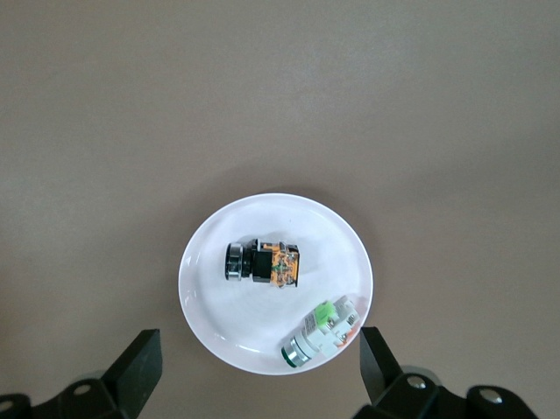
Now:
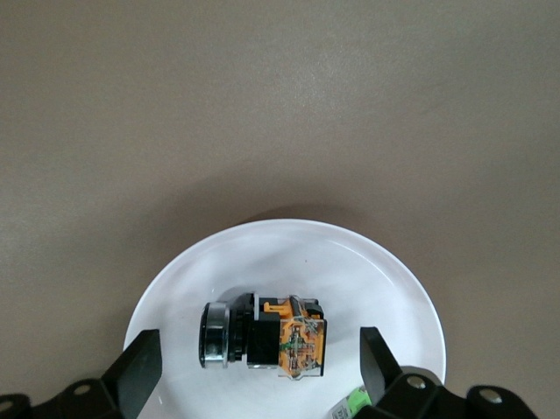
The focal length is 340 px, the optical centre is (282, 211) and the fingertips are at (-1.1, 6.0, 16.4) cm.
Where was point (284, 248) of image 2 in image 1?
[277, 212]
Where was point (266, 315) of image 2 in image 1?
[264, 249]
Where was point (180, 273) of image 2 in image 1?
[212, 226]
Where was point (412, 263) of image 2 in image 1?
[357, 225]
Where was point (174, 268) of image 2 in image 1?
[209, 223]
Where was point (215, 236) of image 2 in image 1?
[233, 203]
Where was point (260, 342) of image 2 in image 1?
[260, 264]
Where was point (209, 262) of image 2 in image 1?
[231, 220]
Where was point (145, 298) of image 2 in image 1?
[192, 241]
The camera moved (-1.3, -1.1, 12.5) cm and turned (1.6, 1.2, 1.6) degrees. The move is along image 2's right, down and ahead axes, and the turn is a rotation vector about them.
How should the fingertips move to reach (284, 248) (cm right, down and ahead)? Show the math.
Match in image 1: (277, 212)
Lens distortion: small
With the camera's turn undone = (277, 212) rotated by (-1.6, -1.2, -1.6) degrees = (270, 222)
Parallax in y = 222 - 248 = -26 px
Pixels from centre = 222 - 211 = 11 px
Depth = (focal length × move down - pixels from centre × move ahead) / parallax = (340 × (-1.1) - 11 × 12.5) / (-26) = (-374 - 137.5) / (-26) = -511.5 / (-26) = 19.7 cm
Right of the camera = (x - centre x) × depth / focal length = (284 - 282) × 19.7 / 340 = 0.1 cm
Down from the camera = (y - centre y) × depth / focal length = (248 - 211) × 19.7 / 340 = 2.1 cm
Offset = (right, down, depth) - fingertips = (0.1, 2.1, 19.7) - (-1.1, 6.0, 16.4) = (1.2, -3.9, 3.3) cm
Between the fingers? no
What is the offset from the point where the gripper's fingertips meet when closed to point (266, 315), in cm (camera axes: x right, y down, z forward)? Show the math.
Match in image 1: (264, 249)
Lens distortion: small
With the camera's turn undone = (264, 249) rotated by (-1.6, -1.2, -1.6) degrees = (258, 259)
Parallax in y = 259 - 315 = -56 px
Pixels from centre = 259 - 211 = 48 px
Depth = (focal length × move down - pixels from centre × move ahead) / parallax = (340 × (-1.1) - 48 × 12.5) / (-56) = (-374 - 600) / (-56) = -974 / (-56) = 17.4 cm
Right of the camera = (x - centre x) × depth / focal length = (266 - 282) × 17.4 / 340 = -0.8 cm
Down from the camera = (y - centre y) × depth / focal length = (315 - 211) × 17.4 / 340 = 5.3 cm
Offset = (right, down, depth) - fingertips = (-0.8, 5.3, 17.4) - (-1.1, 6.0, 16.4) = (0.3, -0.7, 1.0) cm
Between the fingers? maybe
